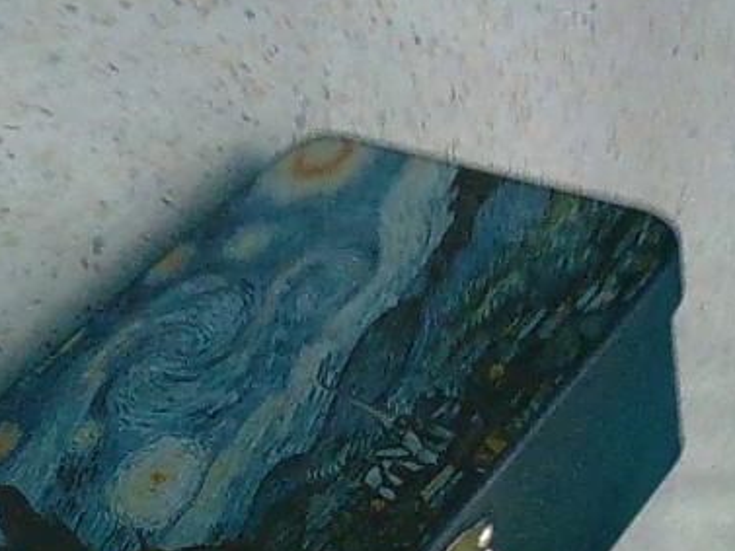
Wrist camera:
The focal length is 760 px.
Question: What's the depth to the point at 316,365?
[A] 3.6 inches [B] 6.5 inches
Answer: B

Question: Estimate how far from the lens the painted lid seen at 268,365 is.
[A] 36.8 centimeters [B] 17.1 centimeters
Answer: B

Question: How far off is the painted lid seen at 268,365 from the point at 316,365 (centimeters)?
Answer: 1.3 centimeters

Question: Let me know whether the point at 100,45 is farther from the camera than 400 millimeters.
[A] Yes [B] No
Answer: B

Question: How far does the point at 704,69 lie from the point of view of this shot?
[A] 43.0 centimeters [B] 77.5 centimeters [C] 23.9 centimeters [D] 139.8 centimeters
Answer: A

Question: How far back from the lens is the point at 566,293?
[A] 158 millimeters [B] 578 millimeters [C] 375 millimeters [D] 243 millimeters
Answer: A

